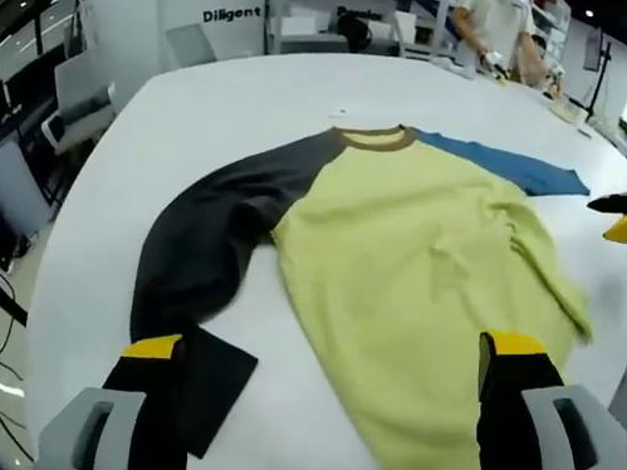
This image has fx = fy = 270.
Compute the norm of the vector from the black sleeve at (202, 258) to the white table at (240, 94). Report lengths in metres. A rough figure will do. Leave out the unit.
0.43

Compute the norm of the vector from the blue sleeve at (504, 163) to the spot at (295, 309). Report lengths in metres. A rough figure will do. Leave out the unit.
0.41

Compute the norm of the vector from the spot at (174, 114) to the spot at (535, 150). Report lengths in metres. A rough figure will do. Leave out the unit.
0.79

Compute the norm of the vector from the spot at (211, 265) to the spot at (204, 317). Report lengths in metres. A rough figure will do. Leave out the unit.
0.04

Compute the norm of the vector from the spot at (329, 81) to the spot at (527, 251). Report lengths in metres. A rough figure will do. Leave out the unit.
0.57

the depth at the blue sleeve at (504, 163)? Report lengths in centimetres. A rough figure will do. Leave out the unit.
36

